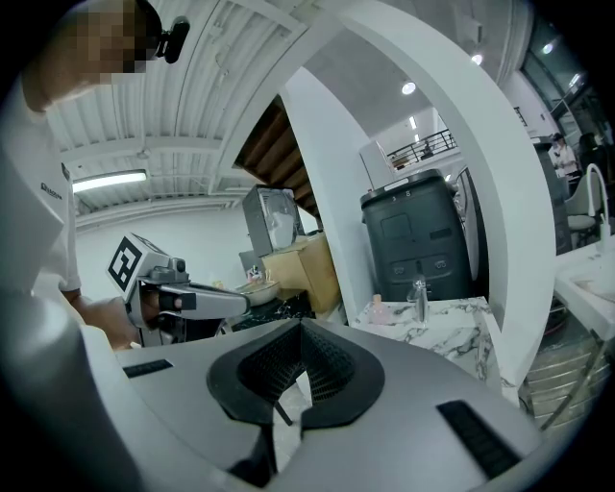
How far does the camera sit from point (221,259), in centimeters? I'd say 282.3 centimeters.
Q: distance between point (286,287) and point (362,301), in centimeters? I get 57.9 centimeters.
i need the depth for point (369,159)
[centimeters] Close to 165.8 centimeters.
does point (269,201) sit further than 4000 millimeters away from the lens Nope.
